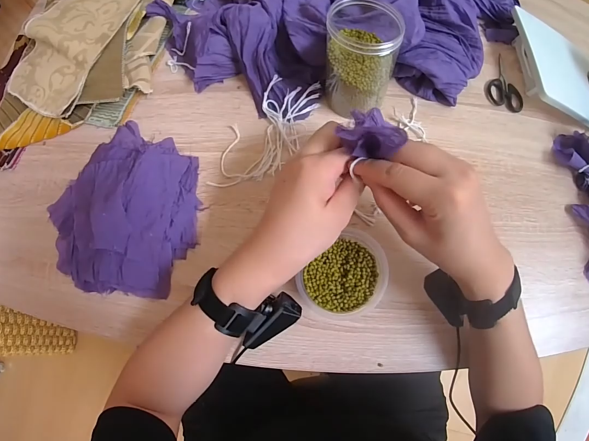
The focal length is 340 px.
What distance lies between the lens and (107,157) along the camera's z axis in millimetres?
410

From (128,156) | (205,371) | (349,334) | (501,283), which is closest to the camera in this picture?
(501,283)

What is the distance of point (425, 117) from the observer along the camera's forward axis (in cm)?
42.3

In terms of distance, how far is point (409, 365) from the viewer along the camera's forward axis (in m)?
0.358

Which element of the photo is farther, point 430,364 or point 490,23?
point 490,23

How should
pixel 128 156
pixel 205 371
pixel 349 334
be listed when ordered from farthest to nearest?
pixel 128 156, pixel 349 334, pixel 205 371

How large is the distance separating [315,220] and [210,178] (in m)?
0.192

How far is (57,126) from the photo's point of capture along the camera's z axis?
0.424 m

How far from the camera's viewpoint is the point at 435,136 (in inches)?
16.42

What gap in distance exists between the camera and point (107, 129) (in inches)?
17.16

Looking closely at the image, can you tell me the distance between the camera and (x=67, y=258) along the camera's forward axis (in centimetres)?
38.0

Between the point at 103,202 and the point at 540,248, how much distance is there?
58.2cm

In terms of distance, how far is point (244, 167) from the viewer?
0.417 m

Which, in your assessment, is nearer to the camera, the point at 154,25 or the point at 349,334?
the point at 349,334

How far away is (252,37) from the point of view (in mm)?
388

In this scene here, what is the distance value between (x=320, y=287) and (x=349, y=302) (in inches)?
1.36

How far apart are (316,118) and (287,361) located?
30.4 cm

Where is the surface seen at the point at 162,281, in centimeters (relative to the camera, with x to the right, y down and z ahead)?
(-15.9, 7.6, 38.3)

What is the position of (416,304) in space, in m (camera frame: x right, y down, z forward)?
(0.147, 0.101, 0.377)

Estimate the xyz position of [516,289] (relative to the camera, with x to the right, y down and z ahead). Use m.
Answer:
(0.211, 0.066, 0.264)

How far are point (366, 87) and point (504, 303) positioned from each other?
270 mm

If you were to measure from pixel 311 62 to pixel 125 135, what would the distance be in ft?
0.920
